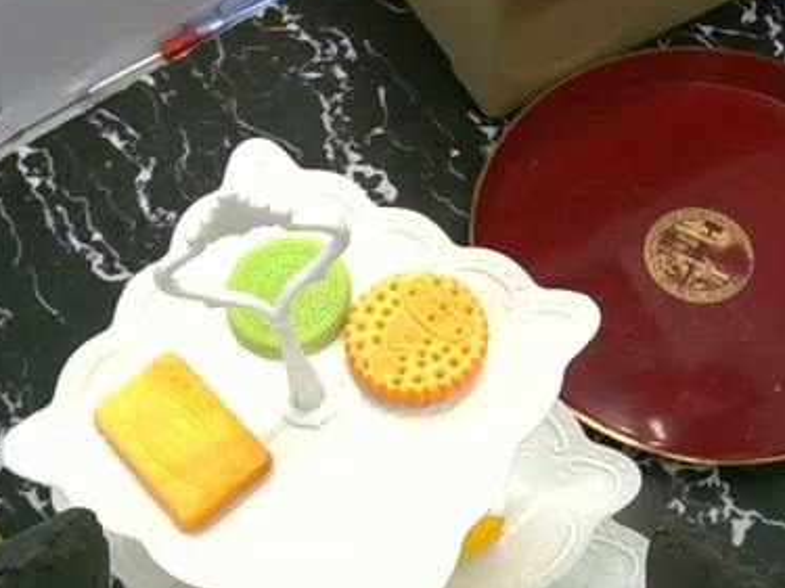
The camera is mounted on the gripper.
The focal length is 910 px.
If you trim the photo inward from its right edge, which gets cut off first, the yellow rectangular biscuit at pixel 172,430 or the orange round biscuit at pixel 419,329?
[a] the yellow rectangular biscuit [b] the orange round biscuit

b

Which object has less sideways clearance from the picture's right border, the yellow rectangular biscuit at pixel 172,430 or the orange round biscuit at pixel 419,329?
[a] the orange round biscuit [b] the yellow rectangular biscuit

a

